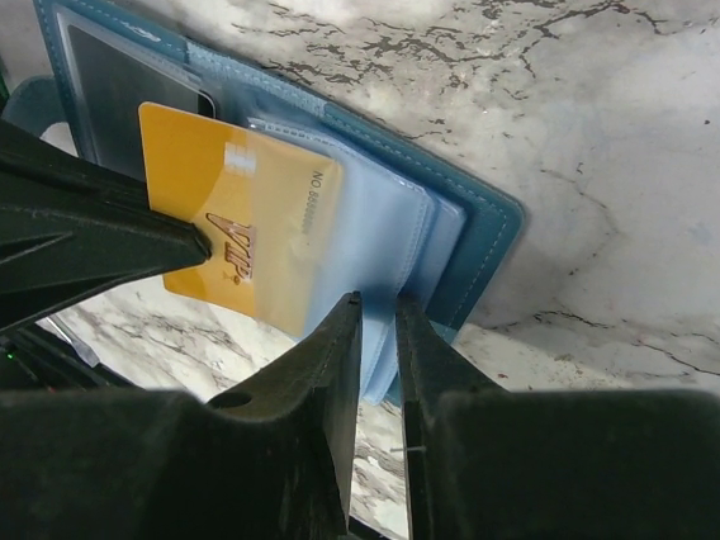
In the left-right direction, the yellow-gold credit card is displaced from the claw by 3.3 centimetres to the left.
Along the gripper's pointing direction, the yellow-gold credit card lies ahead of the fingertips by 2.0 centimetres.
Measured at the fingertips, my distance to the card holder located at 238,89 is 7.3 centimetres.
